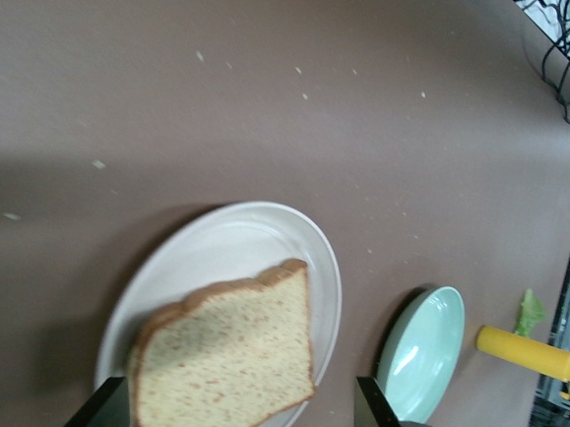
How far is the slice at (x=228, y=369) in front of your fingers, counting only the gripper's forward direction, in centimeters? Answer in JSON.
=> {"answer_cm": 9.8}
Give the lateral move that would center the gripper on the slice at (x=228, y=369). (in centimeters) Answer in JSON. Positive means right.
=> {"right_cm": -1.6}
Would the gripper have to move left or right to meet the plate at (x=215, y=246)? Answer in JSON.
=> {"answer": "left"}
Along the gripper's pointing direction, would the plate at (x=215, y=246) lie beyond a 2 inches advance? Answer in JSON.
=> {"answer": true}
